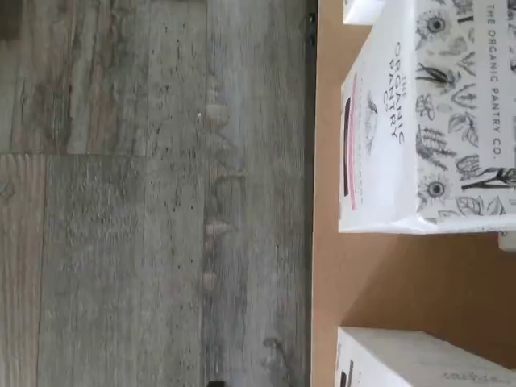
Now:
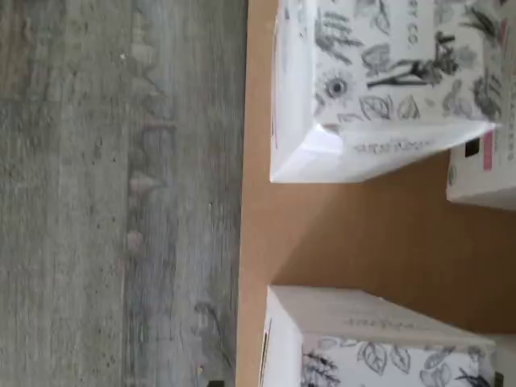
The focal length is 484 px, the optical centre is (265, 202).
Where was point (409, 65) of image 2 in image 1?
[495, 172]
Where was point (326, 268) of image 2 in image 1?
[390, 310]
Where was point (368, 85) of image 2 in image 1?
[462, 187]
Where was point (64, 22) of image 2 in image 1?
[148, 86]
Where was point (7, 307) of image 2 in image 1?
[98, 341]
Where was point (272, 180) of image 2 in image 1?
[340, 231]
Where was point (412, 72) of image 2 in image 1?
[497, 177]
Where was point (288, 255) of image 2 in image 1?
[355, 298]
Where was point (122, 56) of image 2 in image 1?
[198, 114]
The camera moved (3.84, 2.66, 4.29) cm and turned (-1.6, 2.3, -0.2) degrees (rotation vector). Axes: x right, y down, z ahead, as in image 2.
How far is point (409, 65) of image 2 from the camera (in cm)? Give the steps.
Match in image 1: (495, 172)
Lens distortion: small
Without the rotation = (495, 172) rotated by (1.6, -2.3, 0.2) degrees = (472, 160)
Shift in y = 160 - 65 = 95 px
Pixels from centre = 160 - 202 = -42 px
Depth = (focal length * move down - pixels from centre * move ahead) / shift = (484 * 2.66 - (-42) * 4.29) / 95 = (1287.44 - (-180.18)) / 95 = 1467.62 / 95 = 15.4 cm
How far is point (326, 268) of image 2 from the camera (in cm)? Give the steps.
Match in image 1: (390, 310)
Lens distortion: small
Without the rotation = (390, 310) rotated by (1.6, -2.3, 0.2) degrees = (368, 295)
Shift in x = 368 - 326 = 42 px
Pixels from centre = 368 - 265 = 103 px
Depth = (focal length * move right - pixels from centre * move ahead) / shift = (484 * 3.84 - 103 * 4.29) / 42 = (1858.56 - 441.87) / 42 = 1416.69 / 42 = 33.7 cm
